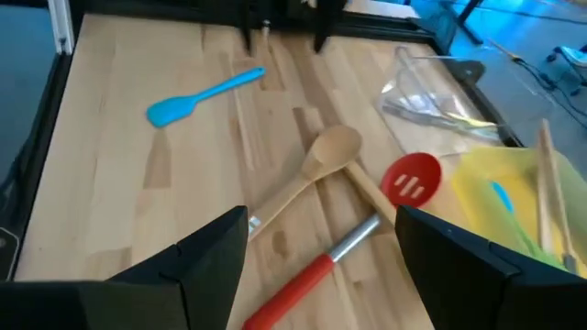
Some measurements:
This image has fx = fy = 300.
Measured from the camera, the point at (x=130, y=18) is 52.3 cm away.
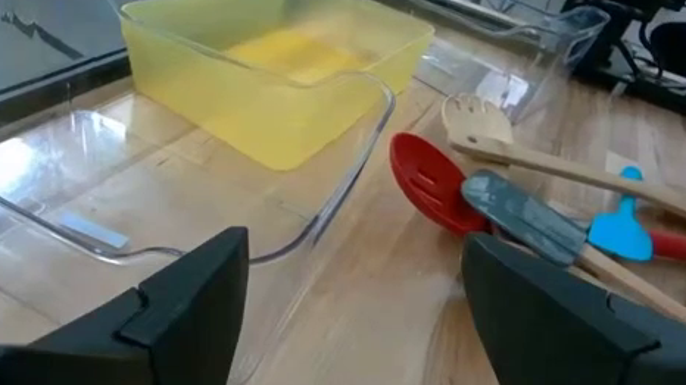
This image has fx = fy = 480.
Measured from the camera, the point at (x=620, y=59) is 69.0 cm away.
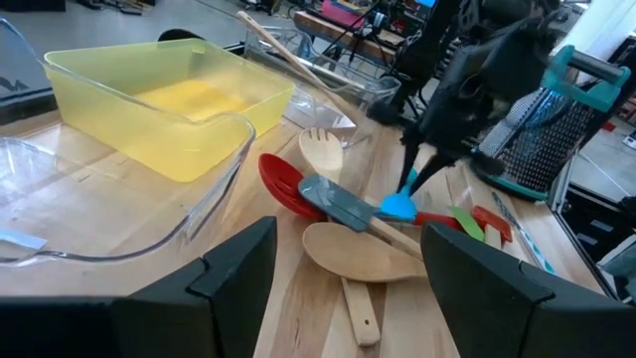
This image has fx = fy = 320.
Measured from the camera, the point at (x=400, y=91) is 70.8 cm away.
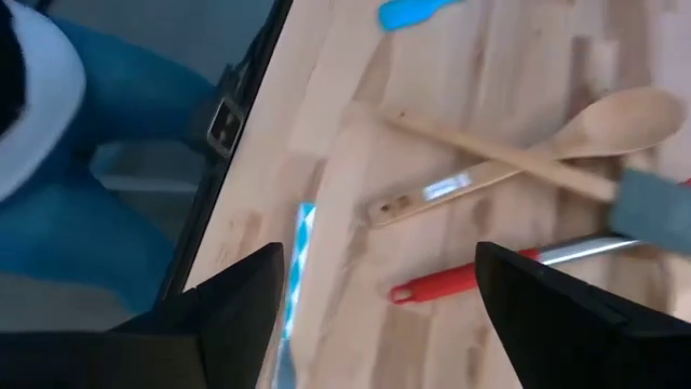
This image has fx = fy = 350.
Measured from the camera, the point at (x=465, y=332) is 29.9 cm away.
